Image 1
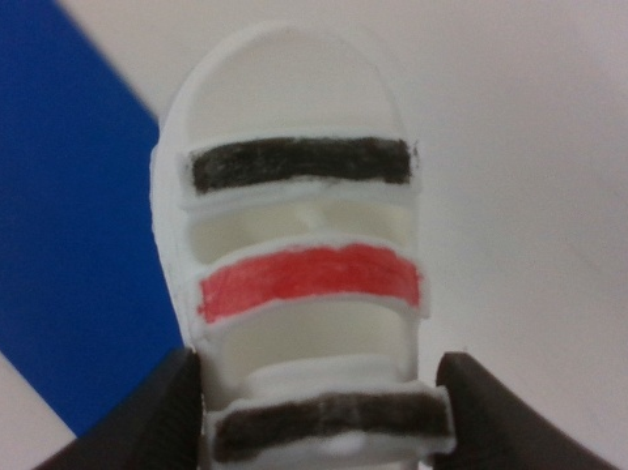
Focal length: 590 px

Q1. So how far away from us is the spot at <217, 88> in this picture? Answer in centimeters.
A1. 9.9 cm

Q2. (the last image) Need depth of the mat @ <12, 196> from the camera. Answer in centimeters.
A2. 20.4 cm

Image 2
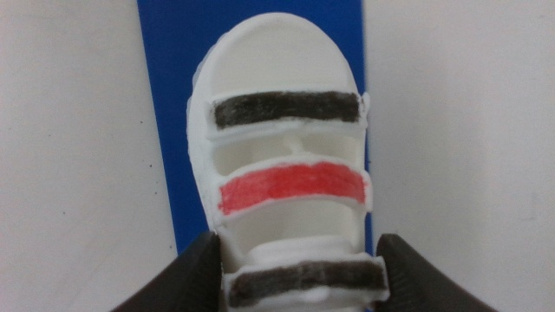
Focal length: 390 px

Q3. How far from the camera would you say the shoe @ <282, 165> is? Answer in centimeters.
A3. 9.9 cm

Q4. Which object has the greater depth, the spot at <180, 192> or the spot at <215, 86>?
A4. the spot at <180, 192>

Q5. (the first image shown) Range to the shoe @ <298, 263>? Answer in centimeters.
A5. 9.5 cm

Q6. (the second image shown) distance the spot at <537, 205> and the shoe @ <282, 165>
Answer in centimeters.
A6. 17.4 cm

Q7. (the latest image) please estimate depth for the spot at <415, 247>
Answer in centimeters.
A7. 20.9 cm

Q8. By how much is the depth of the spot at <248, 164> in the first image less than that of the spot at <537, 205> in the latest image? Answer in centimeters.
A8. 10.8 cm

